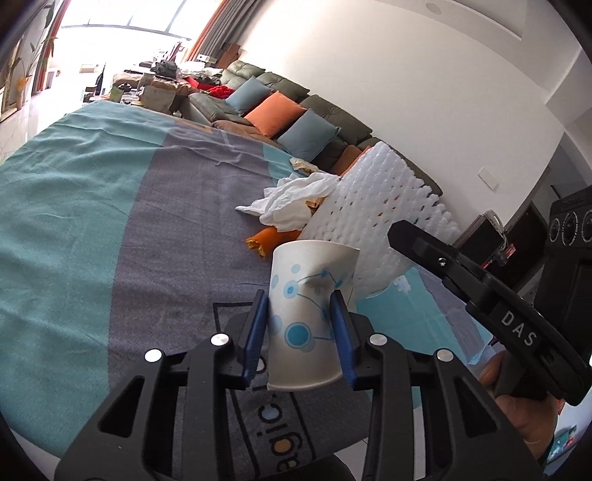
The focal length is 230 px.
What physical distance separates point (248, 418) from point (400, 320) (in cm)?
18.4

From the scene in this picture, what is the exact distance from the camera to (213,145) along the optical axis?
26.6cm

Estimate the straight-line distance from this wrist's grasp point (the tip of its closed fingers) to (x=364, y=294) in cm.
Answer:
5.3

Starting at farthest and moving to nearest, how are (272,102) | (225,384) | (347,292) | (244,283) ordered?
(272,102) → (244,283) → (347,292) → (225,384)

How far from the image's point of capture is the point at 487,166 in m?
1.199

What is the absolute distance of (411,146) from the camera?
1.532m

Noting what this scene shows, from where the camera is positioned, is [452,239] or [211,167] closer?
[452,239]

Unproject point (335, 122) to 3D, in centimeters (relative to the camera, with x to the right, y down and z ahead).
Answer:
(29.5, -93.4, 162.8)

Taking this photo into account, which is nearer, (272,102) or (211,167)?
(211,167)

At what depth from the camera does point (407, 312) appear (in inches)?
8.98

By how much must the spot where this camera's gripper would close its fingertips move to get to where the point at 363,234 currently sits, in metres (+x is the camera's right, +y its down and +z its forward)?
(0.043, -0.039, 0.012)

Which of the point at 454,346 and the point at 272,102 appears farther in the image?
the point at 272,102

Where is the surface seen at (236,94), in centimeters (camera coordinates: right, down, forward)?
(-62.5, -148.4, 191.2)

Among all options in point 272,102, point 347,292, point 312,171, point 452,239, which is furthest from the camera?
point 272,102

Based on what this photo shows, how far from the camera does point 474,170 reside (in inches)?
49.86

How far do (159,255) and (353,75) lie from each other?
2.314 m

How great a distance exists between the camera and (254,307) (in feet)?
0.318

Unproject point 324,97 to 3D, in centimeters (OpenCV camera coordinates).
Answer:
(25.8, -140.3, 191.1)

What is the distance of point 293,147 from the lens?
1.577 m

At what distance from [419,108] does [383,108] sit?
312 mm

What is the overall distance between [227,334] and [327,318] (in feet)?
0.149

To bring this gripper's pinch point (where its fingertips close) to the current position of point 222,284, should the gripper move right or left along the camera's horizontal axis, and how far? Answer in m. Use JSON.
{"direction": "left", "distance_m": 0.046}

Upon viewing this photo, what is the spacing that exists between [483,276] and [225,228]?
0.172m

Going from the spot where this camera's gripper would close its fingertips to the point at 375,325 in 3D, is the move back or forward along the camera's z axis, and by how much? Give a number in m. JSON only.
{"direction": "forward", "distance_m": 0.054}

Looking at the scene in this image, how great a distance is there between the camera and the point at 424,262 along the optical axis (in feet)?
0.327

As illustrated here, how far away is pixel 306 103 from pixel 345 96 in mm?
377

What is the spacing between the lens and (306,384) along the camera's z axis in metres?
0.085
